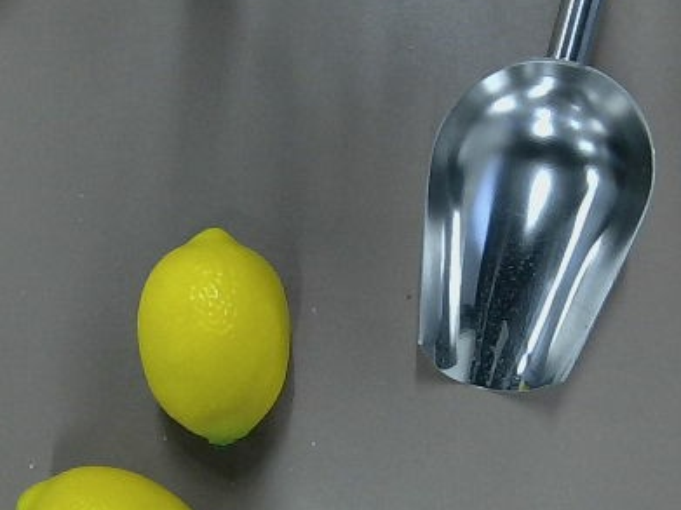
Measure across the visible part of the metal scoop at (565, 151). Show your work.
Actual size: about 9.3 cm
Edges: (437, 137), (652, 161)
Size in pixels = sqrt((652 - 437)^2 + (161 - 137)^2) = 216 px
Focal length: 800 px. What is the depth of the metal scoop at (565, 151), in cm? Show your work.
Depth = focal length * actual size / size in pixels = 800 * 9.3 / 216 = 34.4 cm
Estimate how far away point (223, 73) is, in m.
0.39
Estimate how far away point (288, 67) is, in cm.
39.4
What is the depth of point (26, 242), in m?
0.39
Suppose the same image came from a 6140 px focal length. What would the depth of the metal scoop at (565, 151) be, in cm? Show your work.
Depth = focal length * actual size / size in pixels = 6140 * 9.3 / 216 = 264.4 cm
